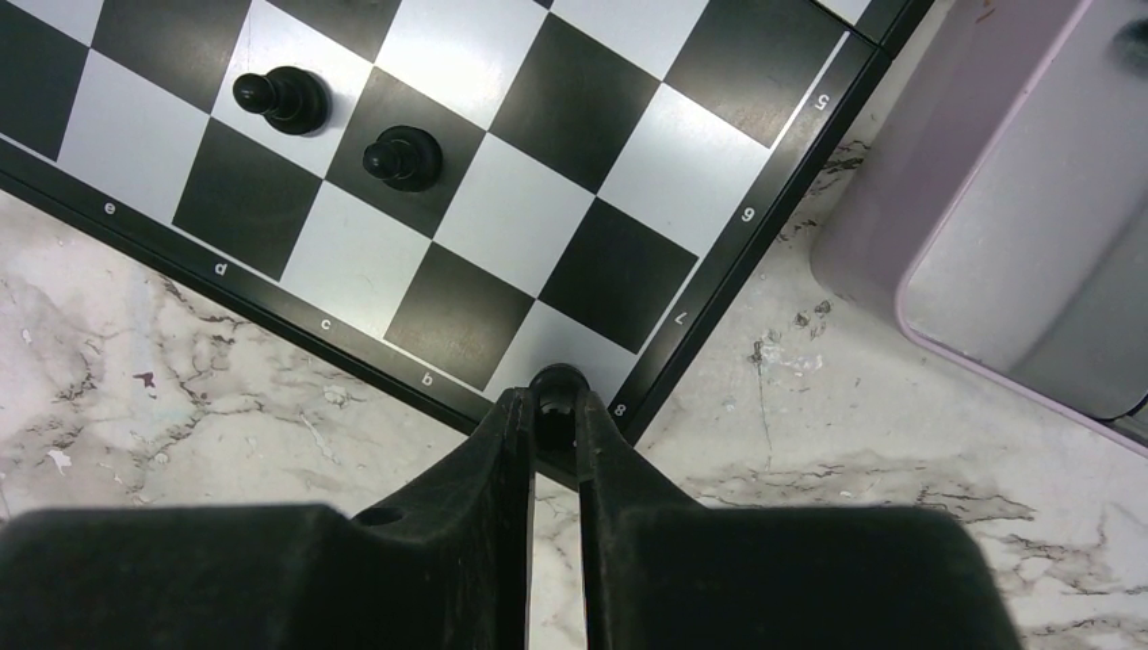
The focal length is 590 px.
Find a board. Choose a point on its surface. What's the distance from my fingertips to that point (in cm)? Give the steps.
Where the fingertips would meet: pixel (556, 403), depth ≈ 14.9 cm
Board: pixel (635, 121), depth ≈ 14.5 cm
Forward = object depth - fingertip depth = 14.5 - 14.9 = -0.4 cm
Right of the fingertips ≈ 2.0 cm
Down from the fingertips ≈ -7.0 cm
Straight-line distance = √(forward² + right² + down²) = √((-0.4)² + 2.0² + (-7.0)²) = 7.3 cm
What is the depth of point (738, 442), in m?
0.188
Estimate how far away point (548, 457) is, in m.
0.171
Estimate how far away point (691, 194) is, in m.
0.150
